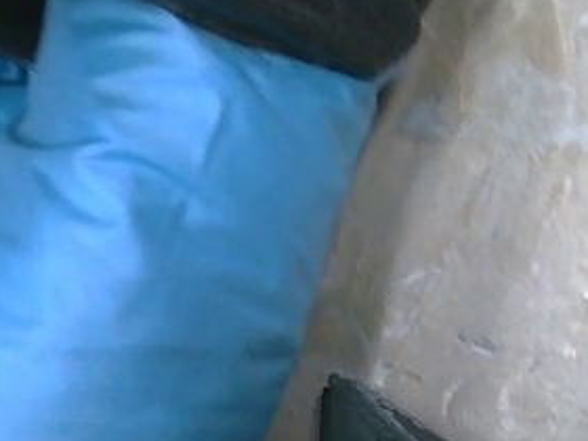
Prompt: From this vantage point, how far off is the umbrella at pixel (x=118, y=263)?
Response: 114mm

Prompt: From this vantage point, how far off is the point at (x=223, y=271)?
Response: 120mm

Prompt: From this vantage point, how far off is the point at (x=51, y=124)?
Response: 120mm

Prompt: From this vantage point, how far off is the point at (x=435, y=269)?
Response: 159mm

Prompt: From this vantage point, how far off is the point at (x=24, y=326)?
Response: 112mm

